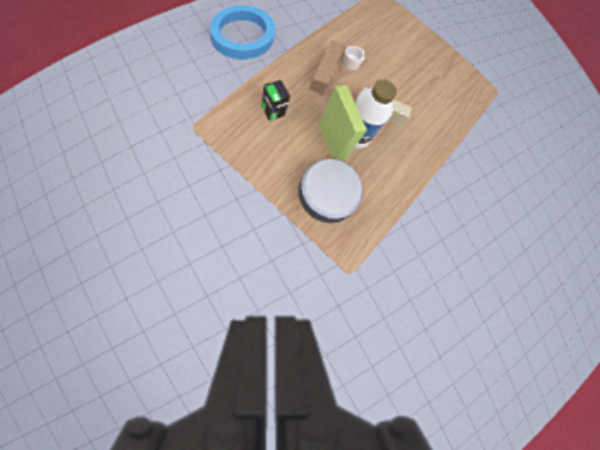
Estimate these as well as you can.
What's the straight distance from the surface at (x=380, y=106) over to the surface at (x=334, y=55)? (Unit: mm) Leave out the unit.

157

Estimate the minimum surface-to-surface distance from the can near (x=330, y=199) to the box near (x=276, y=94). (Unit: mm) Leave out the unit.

92

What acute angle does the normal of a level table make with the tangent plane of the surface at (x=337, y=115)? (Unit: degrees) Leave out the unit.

1

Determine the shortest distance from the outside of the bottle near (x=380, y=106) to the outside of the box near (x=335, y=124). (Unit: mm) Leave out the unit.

12

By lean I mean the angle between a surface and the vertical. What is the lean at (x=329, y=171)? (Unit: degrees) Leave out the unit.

90

